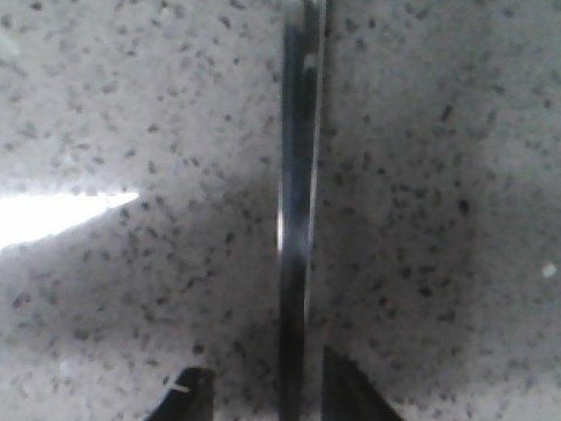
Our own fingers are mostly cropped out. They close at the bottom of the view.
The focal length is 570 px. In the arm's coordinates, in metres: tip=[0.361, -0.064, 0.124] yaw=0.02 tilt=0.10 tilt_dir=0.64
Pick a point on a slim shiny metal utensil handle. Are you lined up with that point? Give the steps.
Slim shiny metal utensil handle: pixel (303, 30)
Going straight down, the gripper lands at: (267, 366)
Gap right in the picture ≈ 0.008 m
Gap up in the picture ≈ 0.073 m
Picture right, in the arm's axes = (cos(yaw), sin(yaw)) = (cos(0.02), sin(0.02)) = (1.000, 0.020)
Picture up, in the arm's axes = (-sin(yaw), cos(yaw)) = (-0.020, 1.000)
Move = gap right × picture right + gap up × picture up = 0.008 × (1.000, 0.020) + 0.073 × (-0.020, 1.000) = (0.007, 0.073) m
Target = tip + move = (0.361, -0.064) + (0.007, 0.073) = (0.368, 0.009) m
Length of the move = √(0.007² + 0.073²) = 0.073 m
Lined up (within 0.02 m)? 0.073 ≥ 0.02, so no
